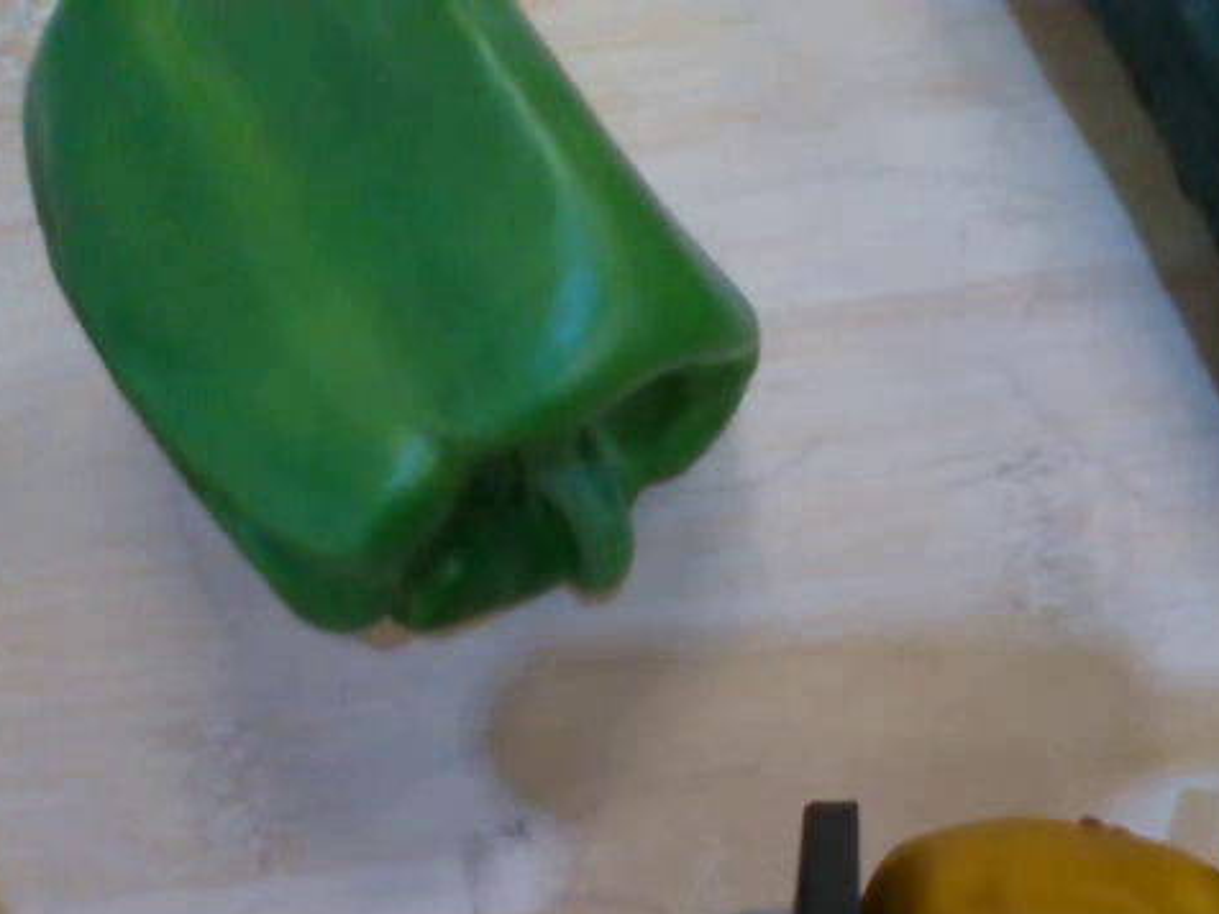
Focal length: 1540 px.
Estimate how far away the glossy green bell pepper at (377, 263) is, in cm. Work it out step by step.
Real span ~ 5.8 cm
Edge pixels: (156, 436), (583, 104)
Span in the image = sqrt((583 - 156)**2 + (436 - 104)**2) = 541 px
Distance = focal length * real span / span in the image = 1540 * 5.8 / 541 = 16.5 cm
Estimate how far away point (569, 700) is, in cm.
22.6
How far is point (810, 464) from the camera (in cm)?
22.2
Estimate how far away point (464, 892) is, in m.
0.227
